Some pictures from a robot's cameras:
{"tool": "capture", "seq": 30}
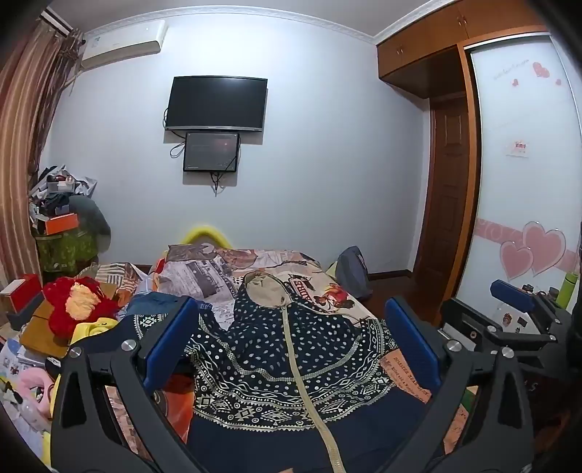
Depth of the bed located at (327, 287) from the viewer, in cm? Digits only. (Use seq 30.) 88.7
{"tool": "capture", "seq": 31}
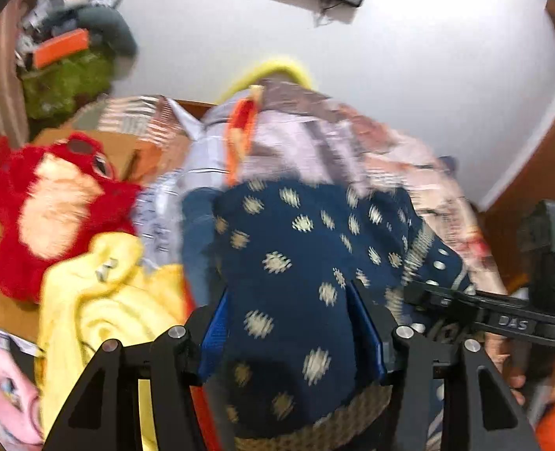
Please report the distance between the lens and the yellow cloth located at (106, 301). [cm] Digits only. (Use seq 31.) 19.3
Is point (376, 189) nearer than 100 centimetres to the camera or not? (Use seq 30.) no
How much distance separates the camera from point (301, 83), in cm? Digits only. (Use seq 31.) 111.1
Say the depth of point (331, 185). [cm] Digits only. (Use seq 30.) 179.7
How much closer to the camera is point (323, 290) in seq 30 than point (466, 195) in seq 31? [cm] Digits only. 80.4
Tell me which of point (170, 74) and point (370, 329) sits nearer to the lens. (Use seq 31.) point (370, 329)
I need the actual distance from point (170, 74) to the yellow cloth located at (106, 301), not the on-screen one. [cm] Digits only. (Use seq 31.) 131.7
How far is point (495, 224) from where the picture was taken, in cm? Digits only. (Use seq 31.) 150.0
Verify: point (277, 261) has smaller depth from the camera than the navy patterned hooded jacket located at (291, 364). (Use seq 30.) no
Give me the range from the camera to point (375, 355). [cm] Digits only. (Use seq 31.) 6.6
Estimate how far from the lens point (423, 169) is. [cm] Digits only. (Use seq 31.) 58.1
